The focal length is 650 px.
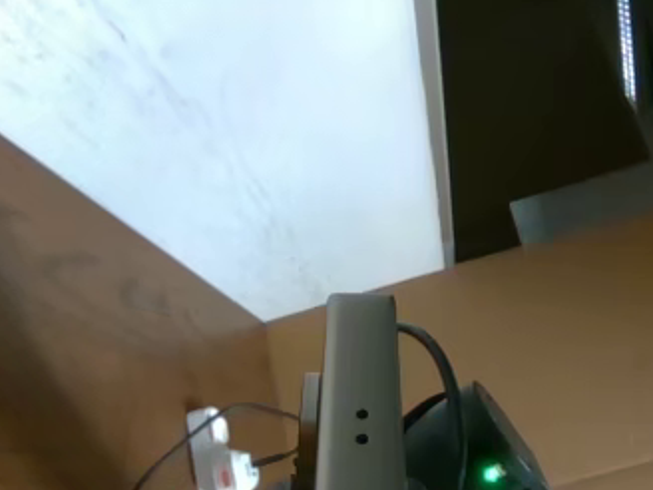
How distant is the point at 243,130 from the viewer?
64.2 cm

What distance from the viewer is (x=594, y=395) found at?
3.326 ft

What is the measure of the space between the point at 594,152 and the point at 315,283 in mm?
507

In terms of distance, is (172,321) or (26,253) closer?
(26,253)

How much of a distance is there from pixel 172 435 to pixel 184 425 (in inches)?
1.51

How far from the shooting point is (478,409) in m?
0.29

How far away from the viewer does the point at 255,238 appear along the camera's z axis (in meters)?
0.89

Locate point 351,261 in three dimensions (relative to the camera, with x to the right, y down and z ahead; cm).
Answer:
(4.2, 2.8, 104.9)

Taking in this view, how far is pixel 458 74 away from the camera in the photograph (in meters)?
0.76

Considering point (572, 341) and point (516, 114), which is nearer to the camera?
point (516, 114)

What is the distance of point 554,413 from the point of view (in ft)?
3.35

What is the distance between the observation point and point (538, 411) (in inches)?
40.58

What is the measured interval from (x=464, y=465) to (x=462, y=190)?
0.82 meters

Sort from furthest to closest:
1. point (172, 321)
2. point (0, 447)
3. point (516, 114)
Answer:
point (516, 114)
point (172, 321)
point (0, 447)

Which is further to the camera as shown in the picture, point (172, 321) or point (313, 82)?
point (172, 321)

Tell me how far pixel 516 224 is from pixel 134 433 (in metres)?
0.77

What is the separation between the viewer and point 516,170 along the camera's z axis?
1033 millimetres

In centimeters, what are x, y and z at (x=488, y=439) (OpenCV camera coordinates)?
(7.3, 8.7, 28.2)

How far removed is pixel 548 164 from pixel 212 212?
56.7cm

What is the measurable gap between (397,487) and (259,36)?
49.2cm

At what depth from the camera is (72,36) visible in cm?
48.5

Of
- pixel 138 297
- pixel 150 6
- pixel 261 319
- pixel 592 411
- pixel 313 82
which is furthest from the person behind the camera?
pixel 261 319

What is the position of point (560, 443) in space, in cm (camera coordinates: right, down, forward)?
(37.9, 32.0, 100.6)
